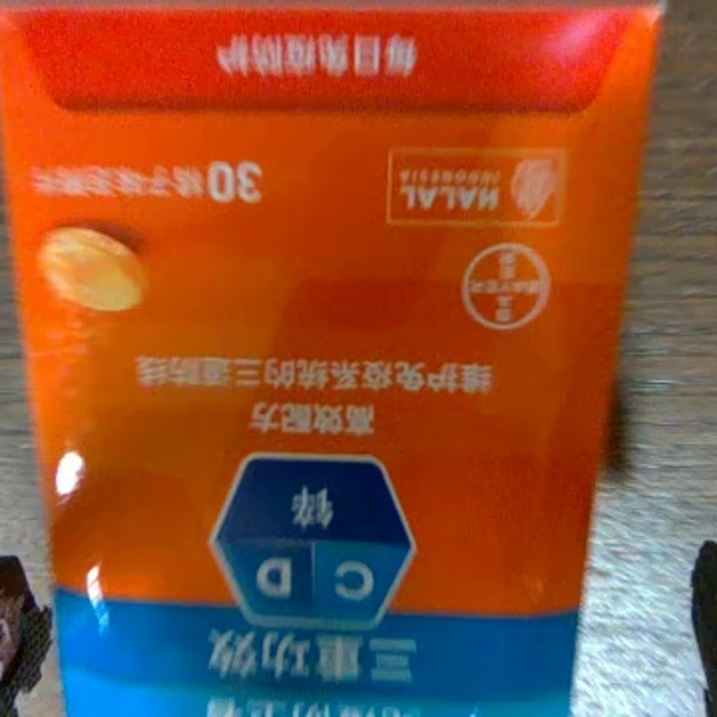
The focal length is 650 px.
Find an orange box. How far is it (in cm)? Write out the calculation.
Position in the image: (321, 186)
Opposite edges: (28, 359), (612, 359)
Apparent size = 612 - 28 = 584 px
Real size ≈ 6.4 cm
Distance from the camera = focal length · real size / apparent size = 650 · 6.4 / 584 = 7.1 cm
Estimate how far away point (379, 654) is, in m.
0.077
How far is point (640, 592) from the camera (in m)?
0.118
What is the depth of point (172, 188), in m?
0.067
